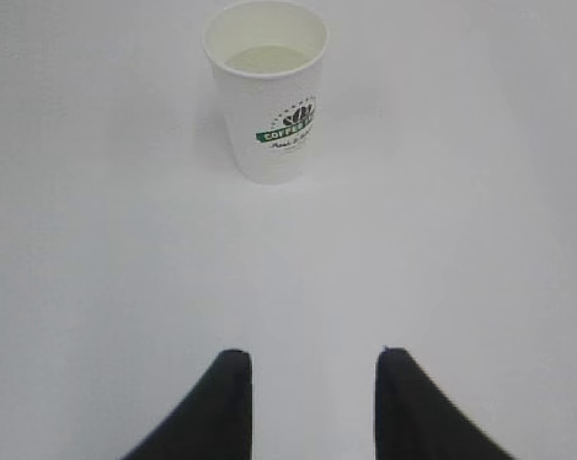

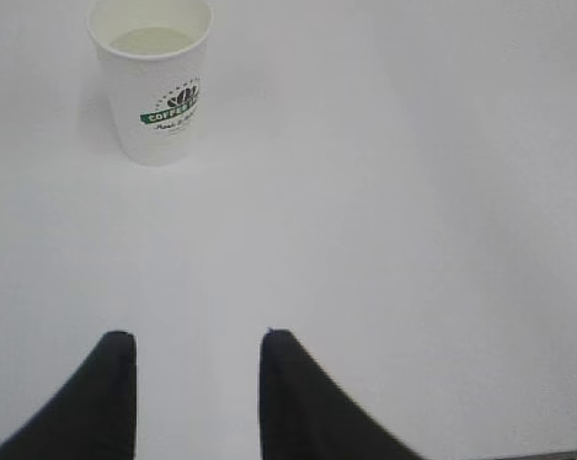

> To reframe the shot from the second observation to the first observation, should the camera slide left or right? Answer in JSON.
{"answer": "left"}
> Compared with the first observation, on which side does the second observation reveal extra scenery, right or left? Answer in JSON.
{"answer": "right"}
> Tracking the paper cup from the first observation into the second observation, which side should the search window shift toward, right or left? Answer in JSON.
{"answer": "left"}
